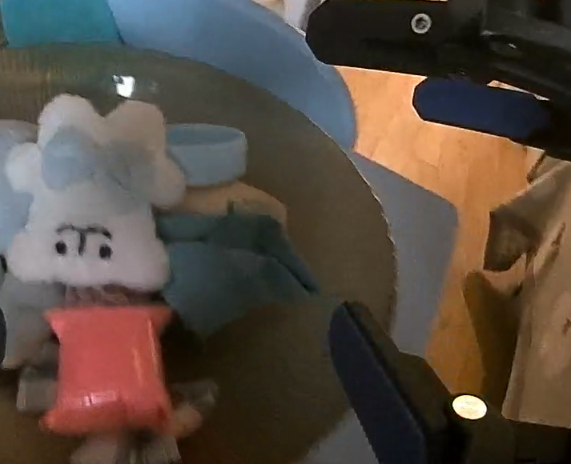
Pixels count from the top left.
Need depth of the spot at pixel column 57, row 5 from the camera. Report lengths in mm.
355
Which one is deeper in the image, the spot at pixel column 291, row 54 or the spot at pixel column 38, row 254?
spot at pixel column 291, row 54
Between the spot at pixel column 99, row 234 and the spot at pixel column 474, row 250, what's the distance in mm?
1531
Is the spot at pixel column 474, row 250 further away from the camera than the spot at pixel column 511, row 132? Yes or no?
Yes.
what is distance of the spot at pixel column 221, row 283 to the camera
Report lengths in mm.
212
Please estimate how far the spot at pixel column 38, row 254 lies from the spot at pixel column 221, row 283. Report lengths in mm.
81
Judge whether the spot at pixel column 99, row 234 lies more than 400 mm away from the camera. Yes or no?
No.
